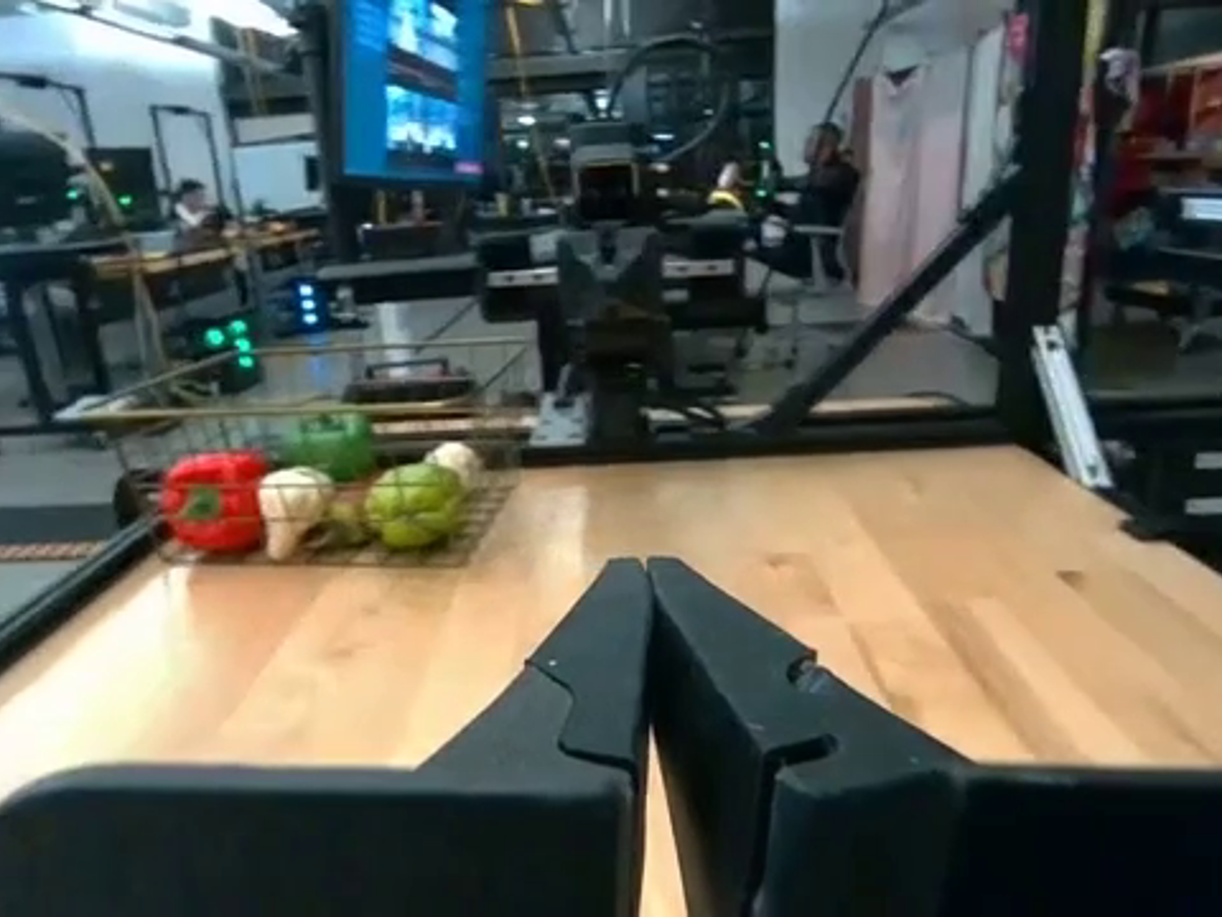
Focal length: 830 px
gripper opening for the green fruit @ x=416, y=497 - 7 cm
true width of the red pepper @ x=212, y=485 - 7 cm
